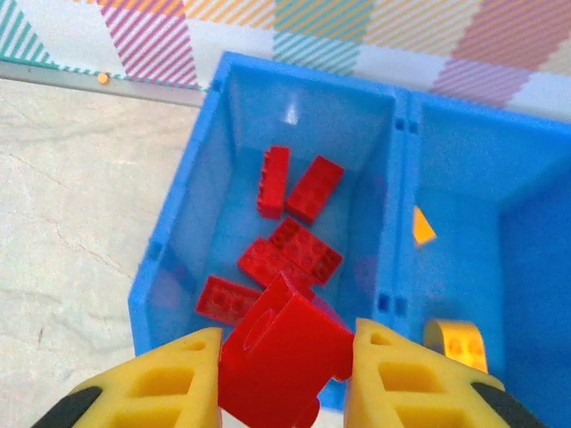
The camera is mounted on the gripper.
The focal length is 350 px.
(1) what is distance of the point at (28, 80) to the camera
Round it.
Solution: The camera is 41 centimetres from the point at (28, 80).
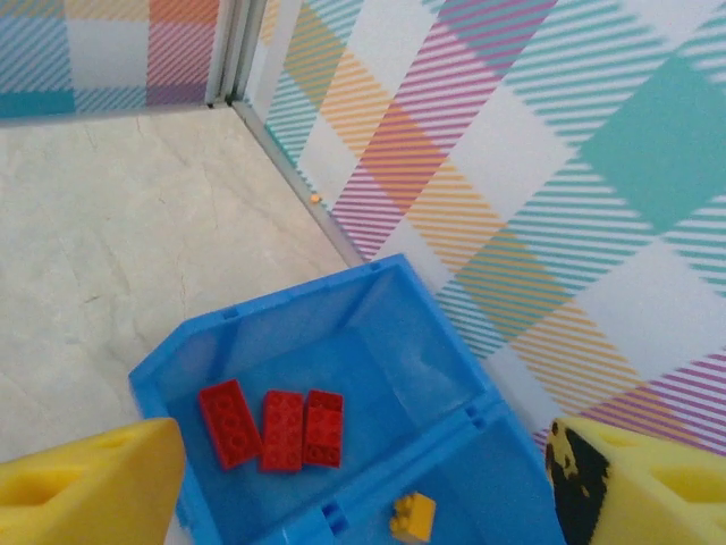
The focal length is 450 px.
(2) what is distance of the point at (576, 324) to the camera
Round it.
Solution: The camera is 39 centimetres from the point at (576, 324).
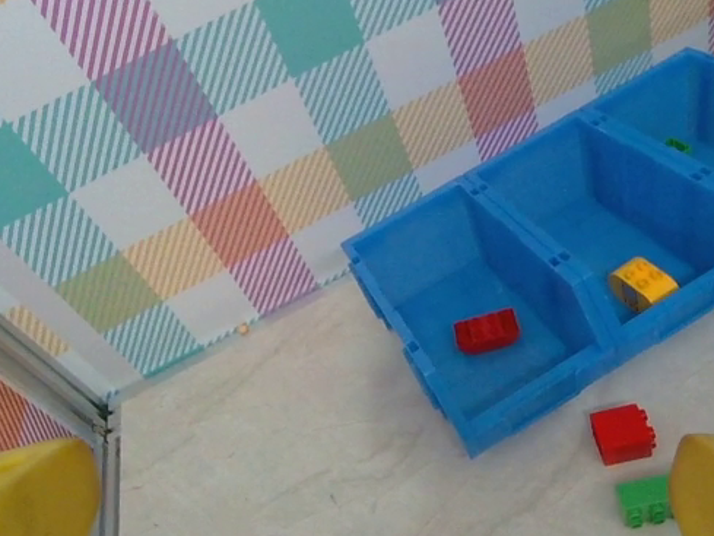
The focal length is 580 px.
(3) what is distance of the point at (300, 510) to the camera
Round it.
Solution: The camera is 54 centimetres from the point at (300, 510).
